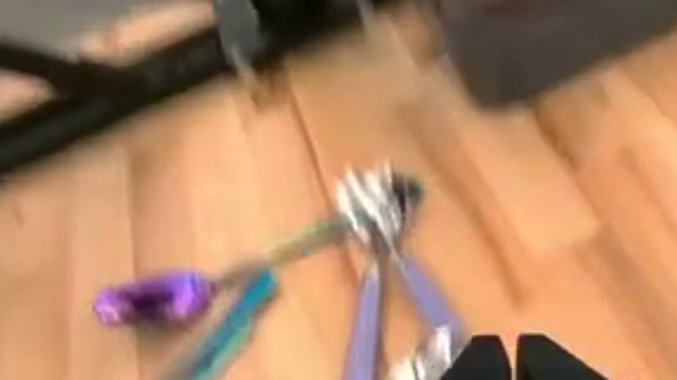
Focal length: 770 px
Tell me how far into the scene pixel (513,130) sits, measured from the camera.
Around 47.8 cm

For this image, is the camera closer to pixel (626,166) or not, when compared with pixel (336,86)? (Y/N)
Y

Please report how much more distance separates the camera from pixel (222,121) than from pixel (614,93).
Around 13.6 cm

